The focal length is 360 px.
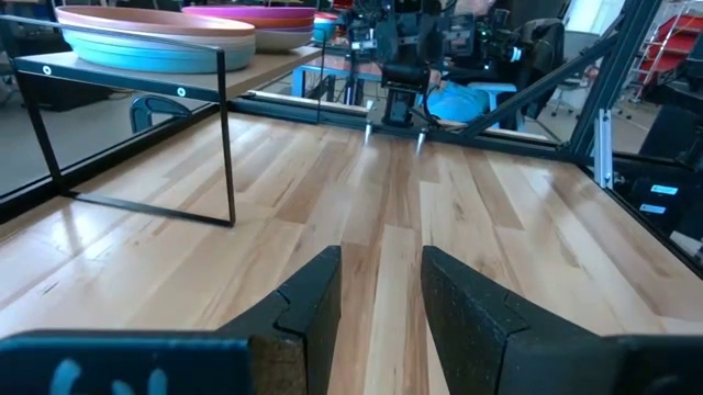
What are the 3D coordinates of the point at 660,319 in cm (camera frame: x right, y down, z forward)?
(28.3, 11.0, 32.4)

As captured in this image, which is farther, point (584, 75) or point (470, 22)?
point (584, 75)

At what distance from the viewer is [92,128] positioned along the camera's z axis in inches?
108.82

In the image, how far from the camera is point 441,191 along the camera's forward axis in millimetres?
522

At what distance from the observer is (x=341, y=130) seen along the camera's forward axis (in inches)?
28.72

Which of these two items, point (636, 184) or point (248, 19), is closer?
point (248, 19)

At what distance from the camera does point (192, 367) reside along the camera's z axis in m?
0.04

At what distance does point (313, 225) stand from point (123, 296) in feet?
0.62

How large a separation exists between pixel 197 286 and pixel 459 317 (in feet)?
0.90

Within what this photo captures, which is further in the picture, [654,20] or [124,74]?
[654,20]

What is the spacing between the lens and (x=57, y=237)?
0.33 metres

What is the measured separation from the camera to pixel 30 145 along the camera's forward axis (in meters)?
2.39

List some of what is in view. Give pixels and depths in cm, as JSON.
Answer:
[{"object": "pale blue-green plate", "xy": [154, 44], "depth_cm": 31.3}]

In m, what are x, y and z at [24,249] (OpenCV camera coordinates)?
(-0.294, 0.044, 0.314)

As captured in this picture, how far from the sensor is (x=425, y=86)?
26.42 inches

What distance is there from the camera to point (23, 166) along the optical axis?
6.998 feet

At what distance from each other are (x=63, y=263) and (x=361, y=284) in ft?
0.85

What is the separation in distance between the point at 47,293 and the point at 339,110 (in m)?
0.61
